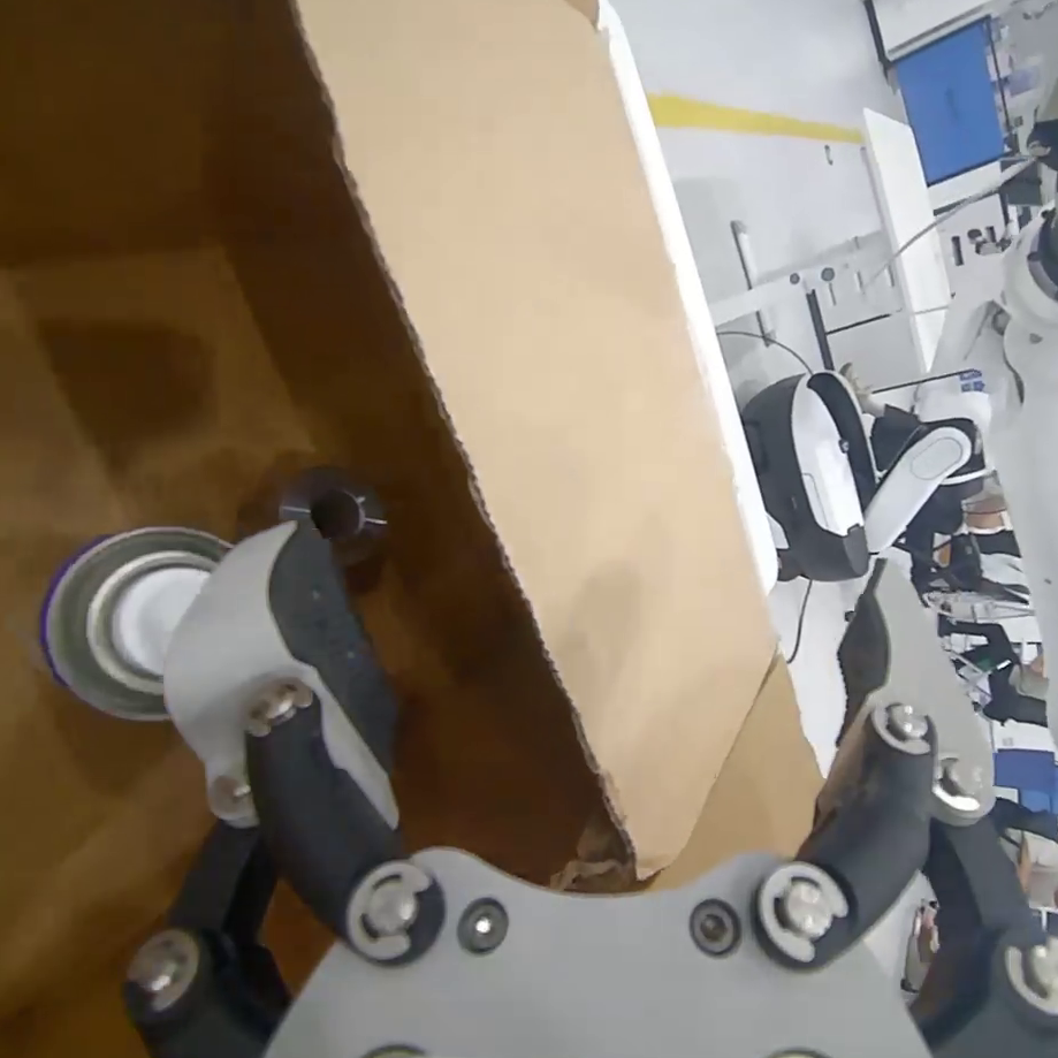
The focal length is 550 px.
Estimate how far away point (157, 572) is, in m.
0.116
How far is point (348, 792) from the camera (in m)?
0.074
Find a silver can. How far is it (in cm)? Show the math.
Position in the image: (106, 634)
Edges: (89, 705), (154, 527)
Size in the image = sqrt((154 - 89)**2 + (705 - 527)**2) = 189 px
Actual size ~ 3.9 cm
Depth = focal length * actual size / size in the image = 550 * 3.9 / 189 = 11.3 cm
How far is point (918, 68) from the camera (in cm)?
425.2
